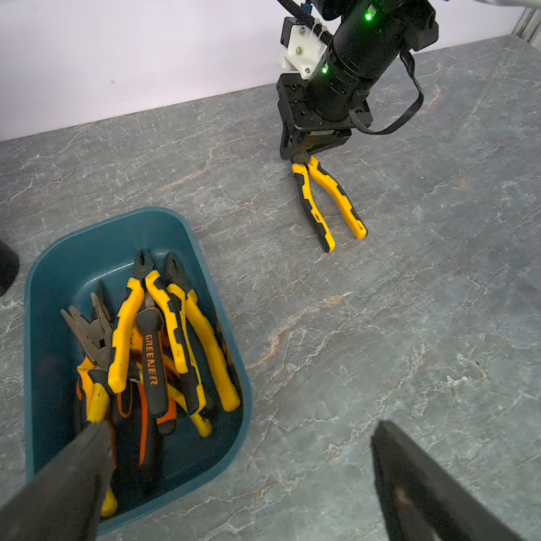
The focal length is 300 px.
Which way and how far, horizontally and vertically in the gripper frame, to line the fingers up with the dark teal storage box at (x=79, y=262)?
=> 0.170m left, then 0.058m down.
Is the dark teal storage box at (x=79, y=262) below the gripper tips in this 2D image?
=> No.
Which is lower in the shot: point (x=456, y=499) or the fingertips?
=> Point (x=456, y=499).
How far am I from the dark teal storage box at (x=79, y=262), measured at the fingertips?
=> 0.297m.
